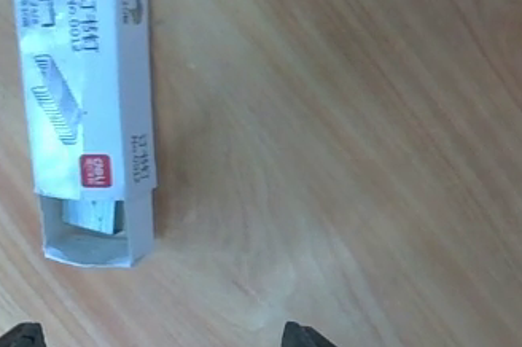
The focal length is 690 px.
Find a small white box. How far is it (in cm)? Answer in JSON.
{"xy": [83, 21], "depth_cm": 16.2}
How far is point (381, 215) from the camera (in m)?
0.168
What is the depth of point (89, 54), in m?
0.165
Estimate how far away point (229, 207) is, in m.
0.183
